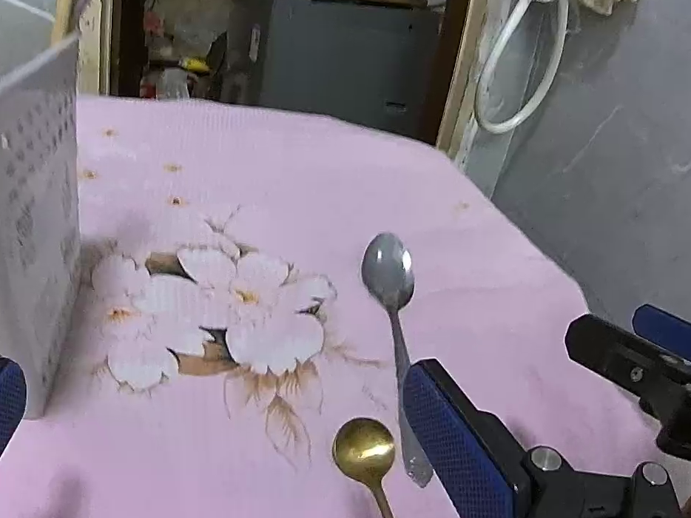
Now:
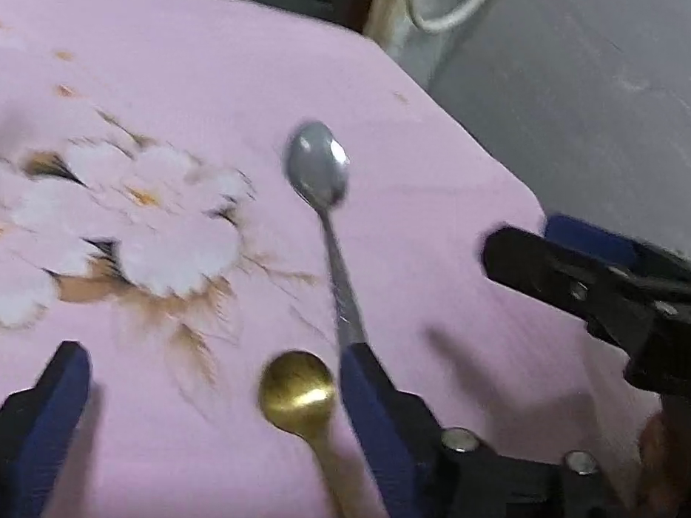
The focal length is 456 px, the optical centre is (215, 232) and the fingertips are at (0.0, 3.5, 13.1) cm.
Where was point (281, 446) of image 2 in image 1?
[350, 490]
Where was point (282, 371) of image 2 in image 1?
[354, 433]
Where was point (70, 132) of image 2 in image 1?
[183, 237]
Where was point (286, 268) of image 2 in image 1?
[360, 356]
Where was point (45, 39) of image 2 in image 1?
[154, 151]
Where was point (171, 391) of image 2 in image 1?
[267, 445]
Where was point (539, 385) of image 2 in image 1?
[570, 450]
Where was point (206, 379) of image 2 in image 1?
[294, 437]
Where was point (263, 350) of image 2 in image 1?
[339, 417]
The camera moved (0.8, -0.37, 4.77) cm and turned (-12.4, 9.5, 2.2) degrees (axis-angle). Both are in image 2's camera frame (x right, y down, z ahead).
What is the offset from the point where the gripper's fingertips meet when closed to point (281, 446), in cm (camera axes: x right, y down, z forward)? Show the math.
Match in image 1: (350, 490)
Lens distortion: too large to triangulate
Depth by eye ≈ 13.3 cm
Right of the camera ≈ 2.1 cm
Down from the camera ≈ 6.8 cm
Offset = (right, down, depth) − fingertips = (2.1, 6.8, 13.3) − (0.0, 3.5, 13.1) = (2.1, 3.3, 0.2) cm
Would the fingertips close on that exact spot? no
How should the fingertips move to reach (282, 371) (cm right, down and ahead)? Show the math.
Match in image 1: (354, 433)
Lens distortion: too large to triangulate
Depth by eye ≈ 14.4 cm
Right of the camera = (x − centre x) × depth ÷ focal length = (282 − 215) × 14.4 ÷ 456 = 2.1 cm
Down from the camera = (y − centre y) × depth ÷ focal length = (371 − 232) × 14.4 ÷ 456 = 4.4 cm
Offset = (right, down, depth) − fingertips = (2.1, 4.4, 14.4) − (0.0, 3.5, 13.1) = (2.1, 0.9, 1.3) cm
Would the fingertips close on that exact spot? maybe
